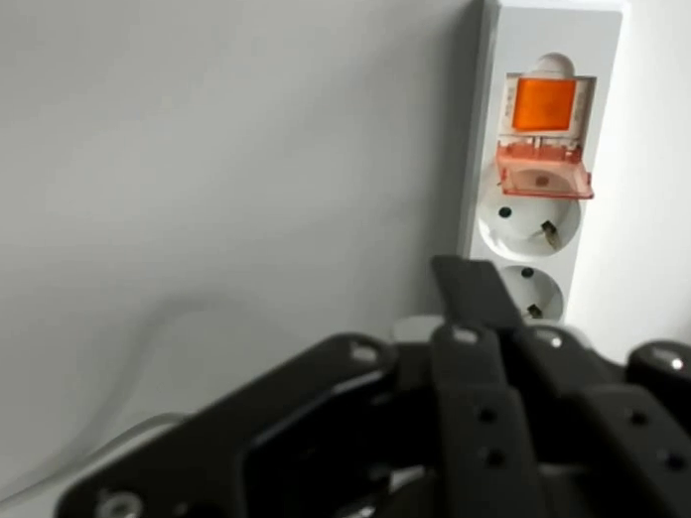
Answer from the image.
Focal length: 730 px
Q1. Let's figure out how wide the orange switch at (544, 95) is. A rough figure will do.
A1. About 21 mm, judging by the image.

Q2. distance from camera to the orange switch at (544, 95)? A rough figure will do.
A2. Close to 271 mm.

